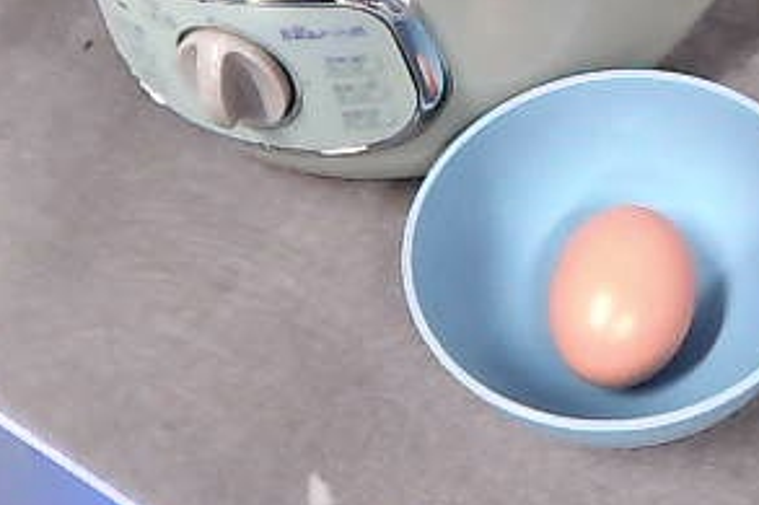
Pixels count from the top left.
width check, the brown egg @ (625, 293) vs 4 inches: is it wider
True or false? false
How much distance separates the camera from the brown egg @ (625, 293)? 34.4 centimetres
